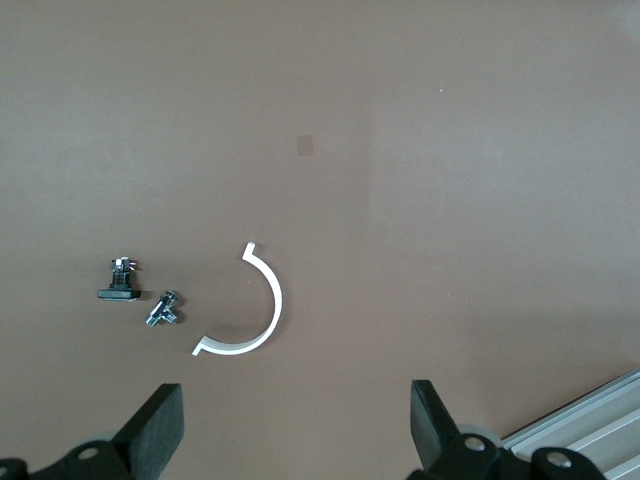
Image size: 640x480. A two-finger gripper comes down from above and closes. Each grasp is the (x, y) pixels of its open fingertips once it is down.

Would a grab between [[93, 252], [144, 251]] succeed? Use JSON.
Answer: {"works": false, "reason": "misses"}

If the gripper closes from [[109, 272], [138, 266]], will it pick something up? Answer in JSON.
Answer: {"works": true}

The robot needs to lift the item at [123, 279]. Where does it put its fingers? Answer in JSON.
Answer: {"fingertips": [[93, 292], [149, 288]]}

